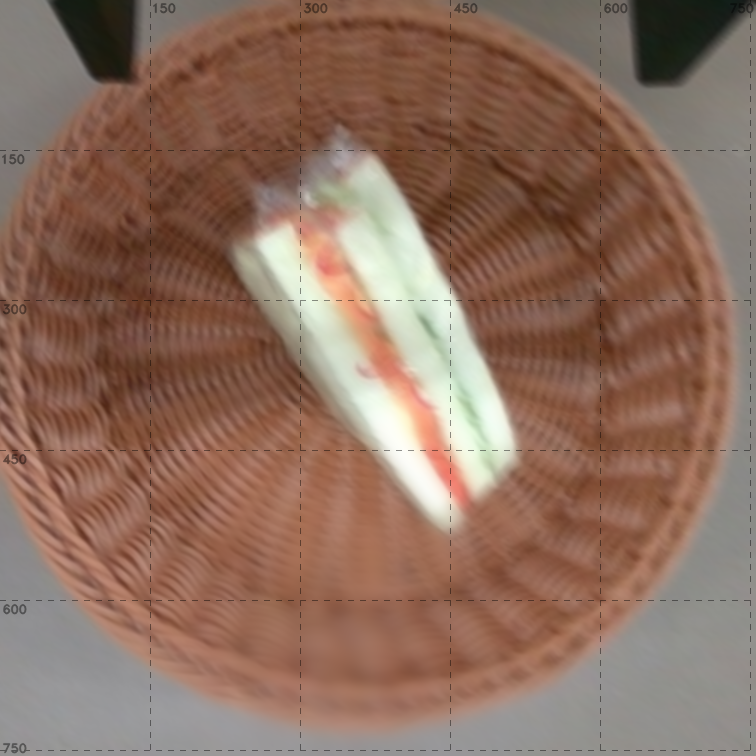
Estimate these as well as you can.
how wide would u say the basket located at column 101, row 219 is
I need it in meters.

0.288 meters

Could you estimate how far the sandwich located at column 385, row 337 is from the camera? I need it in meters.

0.283 meters

